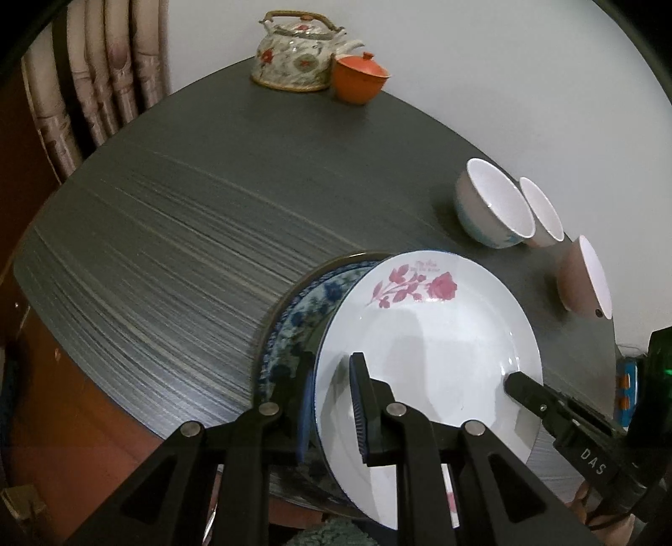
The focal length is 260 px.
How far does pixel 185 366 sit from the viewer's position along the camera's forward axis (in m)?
0.145

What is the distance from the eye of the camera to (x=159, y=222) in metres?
0.176

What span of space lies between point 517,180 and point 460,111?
0.178 metres

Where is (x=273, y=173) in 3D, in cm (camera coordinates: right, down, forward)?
(-5.3, -10.3, 22.2)

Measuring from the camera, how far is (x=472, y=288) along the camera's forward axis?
156mm

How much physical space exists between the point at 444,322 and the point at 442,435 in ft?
0.336

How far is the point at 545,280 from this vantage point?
28.3cm

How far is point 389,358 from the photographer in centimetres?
14.0

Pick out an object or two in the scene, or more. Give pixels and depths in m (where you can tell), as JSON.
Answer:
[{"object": "orange lidded cup", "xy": [359, 78], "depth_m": 0.258}, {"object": "pink rose", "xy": [442, 286], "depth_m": 0.154}, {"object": "blue-patterned plate", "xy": [303, 311]}, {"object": "dark table", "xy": [168, 235], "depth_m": 0.174}, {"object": "floral teapot", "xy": [298, 53]}]

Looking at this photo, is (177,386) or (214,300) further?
(214,300)

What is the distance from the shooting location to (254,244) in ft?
0.625

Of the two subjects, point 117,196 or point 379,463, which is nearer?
point 379,463

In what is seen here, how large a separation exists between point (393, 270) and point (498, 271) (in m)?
0.197

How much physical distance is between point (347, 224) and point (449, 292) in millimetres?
105

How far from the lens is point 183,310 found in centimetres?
15.8

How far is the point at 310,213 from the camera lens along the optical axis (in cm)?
21.4

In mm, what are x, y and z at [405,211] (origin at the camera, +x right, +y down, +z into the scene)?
(75, -72, 245)
